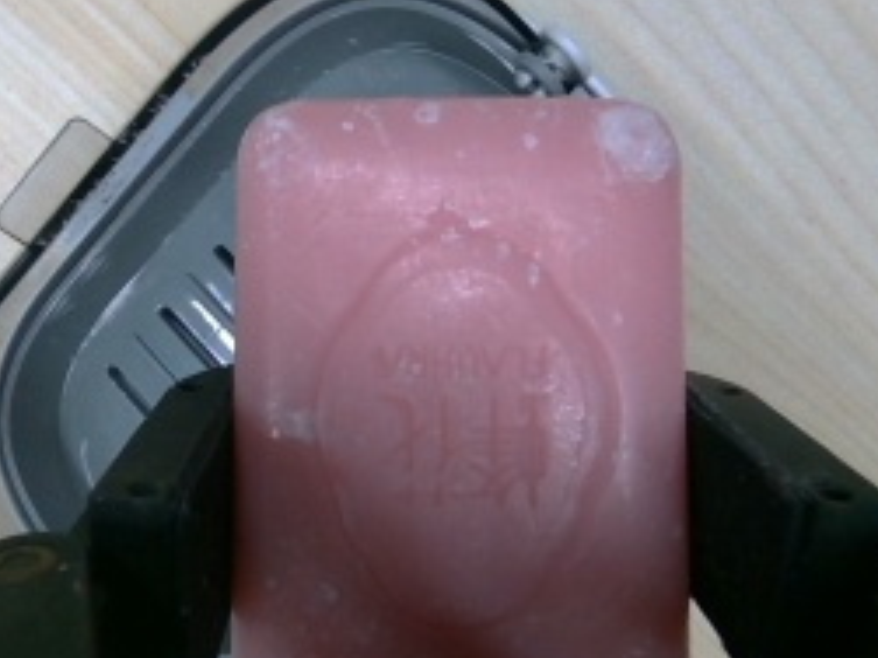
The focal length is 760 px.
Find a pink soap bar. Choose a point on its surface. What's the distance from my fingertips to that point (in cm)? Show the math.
Where the fingertips would meet: pixel (443, 418), depth ≈ 11.2 cm
Pink soap bar: pixel (463, 554), depth ≈ 8.4 cm
Ahead = object depth - fingertip depth = 8.4 - 11.2 = -2.8 cm
Right of the fingertips ≈ 0.0 cm
Down from the fingertips ≈ 1.3 cm
Distance = √(ahead² + right² + down²) = √((-2.8)² + 0.0² + 1.3²) = 3.1 cm
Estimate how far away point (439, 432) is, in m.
0.08
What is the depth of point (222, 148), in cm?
13.9
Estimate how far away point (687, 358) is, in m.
0.17
